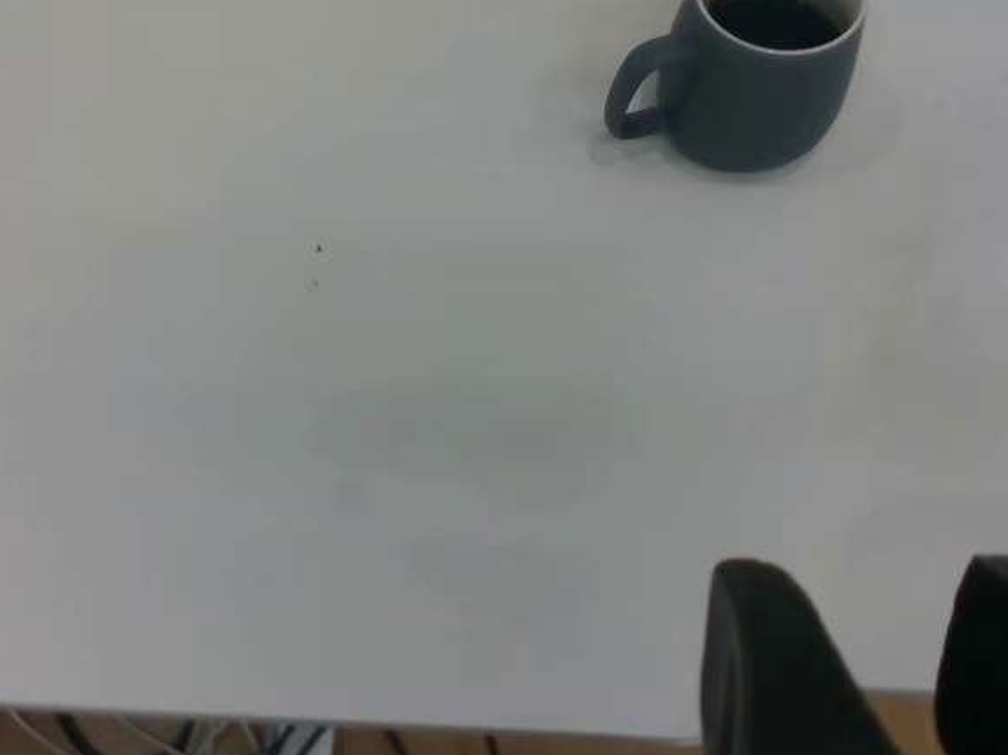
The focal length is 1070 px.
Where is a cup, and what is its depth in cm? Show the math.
Pixel: (753, 69)
Endpoints: (673, 27), (848, 86)
Size in pixels = √((848 - 673)² + (86 - 27)²) = 185 px
True size ≈ 9.0 cm
Distance = focal length × true size / size in pixels = 1070 × 9.0 / 185 = 52.1 cm
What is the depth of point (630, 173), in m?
0.563
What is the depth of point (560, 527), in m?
0.482
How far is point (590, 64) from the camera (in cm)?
59.5
